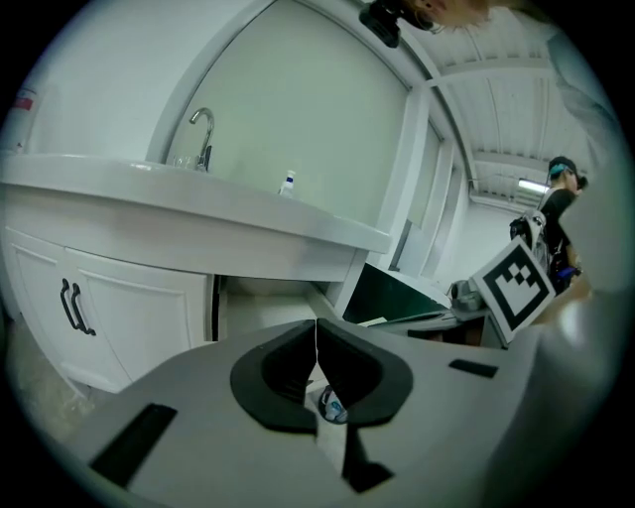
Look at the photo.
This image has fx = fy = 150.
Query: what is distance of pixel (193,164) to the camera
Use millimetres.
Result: ~389 mm
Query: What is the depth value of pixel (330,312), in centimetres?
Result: ~34.6 cm
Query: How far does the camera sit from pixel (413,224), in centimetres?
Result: ~167.3 cm
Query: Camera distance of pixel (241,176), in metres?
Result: ~0.651 m
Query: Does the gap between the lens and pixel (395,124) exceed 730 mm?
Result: yes
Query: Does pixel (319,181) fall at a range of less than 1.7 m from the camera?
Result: yes
